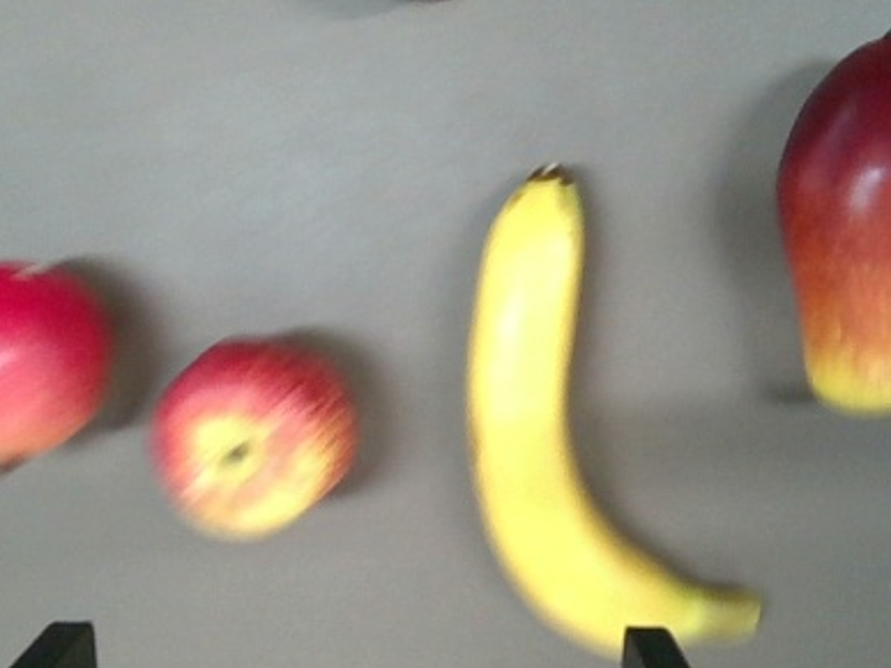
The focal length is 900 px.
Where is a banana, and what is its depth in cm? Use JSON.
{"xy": [523, 431], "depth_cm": 32.4}
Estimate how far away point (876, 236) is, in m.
0.268
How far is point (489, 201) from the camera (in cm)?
35.0
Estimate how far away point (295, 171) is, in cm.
36.5
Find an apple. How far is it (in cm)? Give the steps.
Position in the image: (252, 436)
Opposite edges: (162, 480), (345, 389)
Size in the image = sqrt((345 - 162)**2 + (480 - 389)**2) = 204 px
True size ~ 7.6 cm
Depth = focal length * true size / size in the image = 900 * 7.6 / 204 = 33.5 cm
